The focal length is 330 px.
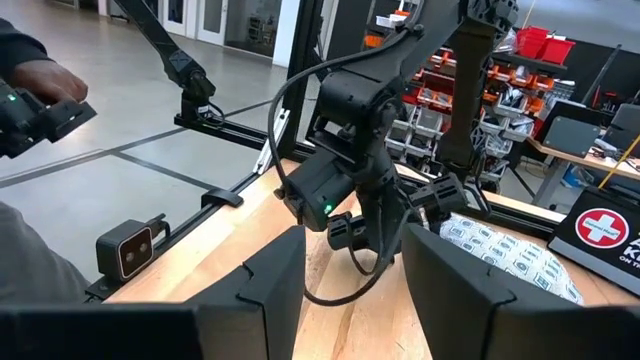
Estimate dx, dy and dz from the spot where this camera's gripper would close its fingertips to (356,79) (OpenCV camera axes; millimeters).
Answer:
(24, -118, 206)

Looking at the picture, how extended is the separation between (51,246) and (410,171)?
163.6 centimetres

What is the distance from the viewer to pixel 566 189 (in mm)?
2932

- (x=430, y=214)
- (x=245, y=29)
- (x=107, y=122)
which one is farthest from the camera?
(x=245, y=29)

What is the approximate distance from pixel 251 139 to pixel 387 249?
47.1cm

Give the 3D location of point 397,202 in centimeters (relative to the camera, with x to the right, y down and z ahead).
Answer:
(8.8, 2.4, 37.6)

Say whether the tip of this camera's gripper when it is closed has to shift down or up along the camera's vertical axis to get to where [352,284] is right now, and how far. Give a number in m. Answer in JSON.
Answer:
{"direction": "down", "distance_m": 0.110}

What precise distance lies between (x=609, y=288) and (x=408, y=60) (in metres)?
0.523

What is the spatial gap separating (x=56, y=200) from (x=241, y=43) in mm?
4789

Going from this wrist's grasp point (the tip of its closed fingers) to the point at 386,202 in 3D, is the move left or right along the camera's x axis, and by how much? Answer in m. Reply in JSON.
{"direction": "right", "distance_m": 0.065}

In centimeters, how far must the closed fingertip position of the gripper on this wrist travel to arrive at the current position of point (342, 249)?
36.7

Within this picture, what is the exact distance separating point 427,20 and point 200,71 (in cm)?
54.8

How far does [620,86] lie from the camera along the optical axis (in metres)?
3.845

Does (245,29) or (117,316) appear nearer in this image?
(117,316)

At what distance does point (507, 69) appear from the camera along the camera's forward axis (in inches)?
74.52

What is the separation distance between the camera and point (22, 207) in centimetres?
164.7

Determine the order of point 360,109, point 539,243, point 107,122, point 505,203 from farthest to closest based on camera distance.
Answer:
point 107,122, point 505,203, point 539,243, point 360,109

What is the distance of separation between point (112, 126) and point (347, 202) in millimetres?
2869

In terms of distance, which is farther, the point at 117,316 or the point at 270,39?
the point at 270,39

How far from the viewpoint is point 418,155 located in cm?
227.7

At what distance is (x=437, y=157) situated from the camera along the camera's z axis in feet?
2.117

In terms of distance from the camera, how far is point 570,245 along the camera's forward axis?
56.2 centimetres

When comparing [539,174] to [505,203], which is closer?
[505,203]

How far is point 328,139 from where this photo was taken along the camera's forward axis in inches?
12.91

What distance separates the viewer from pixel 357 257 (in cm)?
45.6

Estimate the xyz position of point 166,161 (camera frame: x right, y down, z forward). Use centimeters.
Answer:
(-115.7, -15.1, 240.3)

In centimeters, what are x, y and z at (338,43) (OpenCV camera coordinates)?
(22.4, -182.3, 425.2)
